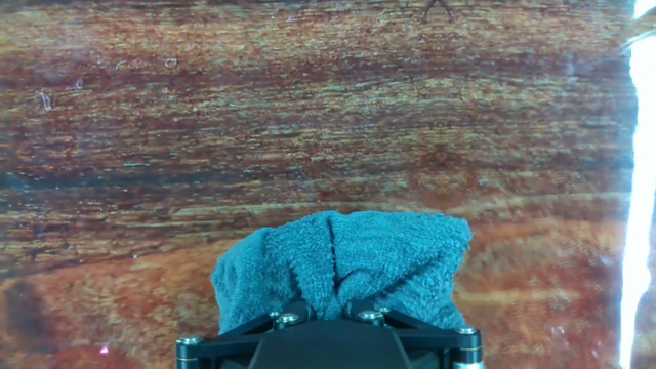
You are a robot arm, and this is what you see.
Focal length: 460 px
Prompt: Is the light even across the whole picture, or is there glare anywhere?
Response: There is a bright, washed-out strip of glare along the right edge.

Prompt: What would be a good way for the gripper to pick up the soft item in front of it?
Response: Pinch a raised fold and lift gently.

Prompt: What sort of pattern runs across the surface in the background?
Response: Streaky, horizontal wood grain

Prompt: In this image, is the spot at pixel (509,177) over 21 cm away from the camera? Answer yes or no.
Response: yes

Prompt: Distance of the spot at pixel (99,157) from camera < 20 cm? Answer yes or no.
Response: no

